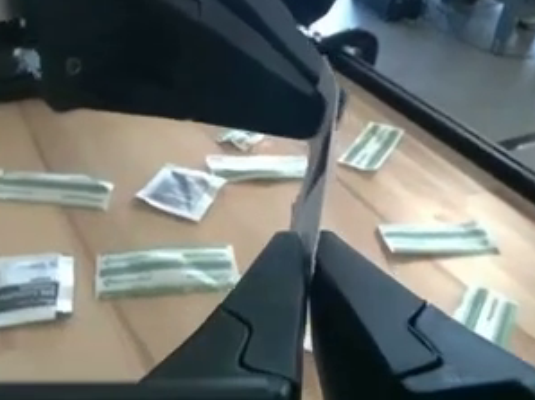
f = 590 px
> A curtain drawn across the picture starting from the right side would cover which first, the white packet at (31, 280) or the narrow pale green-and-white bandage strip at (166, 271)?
the narrow pale green-and-white bandage strip
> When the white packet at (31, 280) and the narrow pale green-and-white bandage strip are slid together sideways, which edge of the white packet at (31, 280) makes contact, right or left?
right
